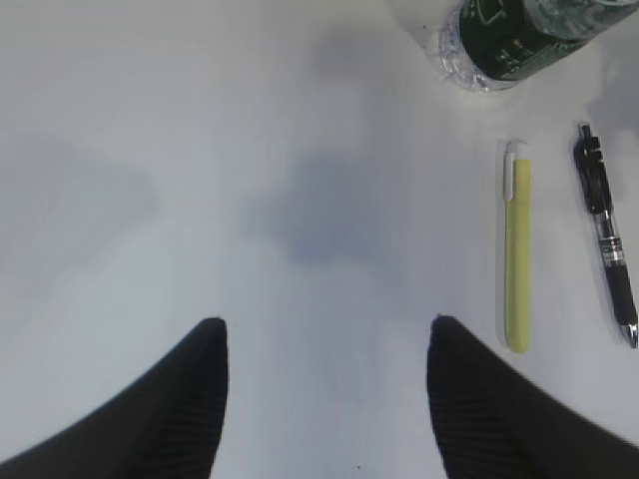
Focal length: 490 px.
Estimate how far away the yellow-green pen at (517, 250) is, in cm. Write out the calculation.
Real size ≈ 13.1 cm
Edge pixels: (517, 142), (517, 352)
Size in the image = 352 - 142 = 210 px
Depth = focal length * real size / size in the image = 490 * 13.1 / 210 = 30.6 cm
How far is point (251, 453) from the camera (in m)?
0.258
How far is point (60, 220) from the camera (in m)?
0.247
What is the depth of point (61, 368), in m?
0.241
